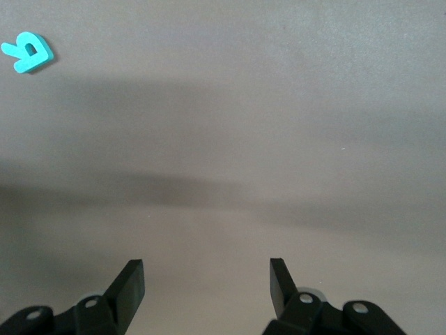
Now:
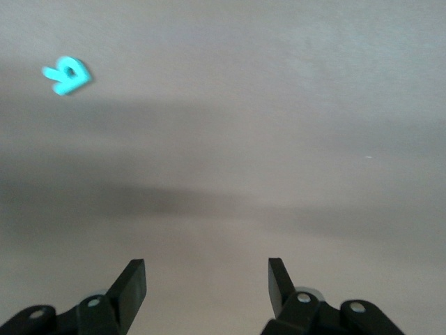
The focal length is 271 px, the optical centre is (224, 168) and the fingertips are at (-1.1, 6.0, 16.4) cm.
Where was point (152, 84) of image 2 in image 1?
[121, 65]
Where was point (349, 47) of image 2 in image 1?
[327, 34]
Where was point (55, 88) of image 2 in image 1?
[14, 66]
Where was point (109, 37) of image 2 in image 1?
[73, 11]
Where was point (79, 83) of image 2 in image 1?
[41, 61]
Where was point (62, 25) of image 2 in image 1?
out of view
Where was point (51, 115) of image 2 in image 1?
[12, 95]
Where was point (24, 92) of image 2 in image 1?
out of view
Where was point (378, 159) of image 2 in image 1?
[354, 151]
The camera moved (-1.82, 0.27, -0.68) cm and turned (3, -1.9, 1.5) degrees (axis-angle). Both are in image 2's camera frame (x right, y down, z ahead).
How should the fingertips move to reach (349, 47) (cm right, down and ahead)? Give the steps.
Same point in image 1: (327, 34)
Lens distortion: small
Corrected for the turn = (327, 34) rotated by (-3, 1.9, -1.5) degrees = (331, 47)
Shift in x = 331 - 349 = -18 px
Pixels from centre = 331 - 224 = 107 px
Depth = (focal length × move right - pixels from centre × move ahead) / shift = (271 × (-1.82) - 107 × (-0.68)) / (-18) = (-493.22 - (-72.76)) / (-18) = -420.46 / (-18) = 23.4 cm
Right of the camera ≈ 10.9 cm
Down from the camera ≈ -10.5 cm
From the fingertips = (right, down, depth) - fingertips = (10.9, -10.5, 23.4) - (-1.1, 6.0, 16.4) = (12.0, -16.5, 7.0) cm
Between the fingers? no
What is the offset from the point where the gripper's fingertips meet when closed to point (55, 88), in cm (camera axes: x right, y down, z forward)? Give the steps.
Same point in image 1: (14, 66)
Lens distortion: small
Corrected for the turn = (14, 66) rotated by (-3, 1.9, -1.5) degrees = (29, 89)
Shift in x = 29 - 55 = -26 px
Pixels from centre = 29 - 224 = -195 px
Depth = (focal length × move right - pixels from centre × move ahead) / shift = (271 × (-1.82) - (-195) × (-0.68)) / (-26) = (-493.22 - 132.6) / (-26) = -625.82 / (-26) = 24.1 cm
Right of the camera ≈ -15.3 cm
Down from the camera ≈ -7.2 cm
From the fingertips = (right, down, depth) - fingertips = (-15.3, -7.2, 24.1) - (-1.1, 6.0, 16.4) = (-14.2, -13.2, 7.7) cm
Between the fingers? no
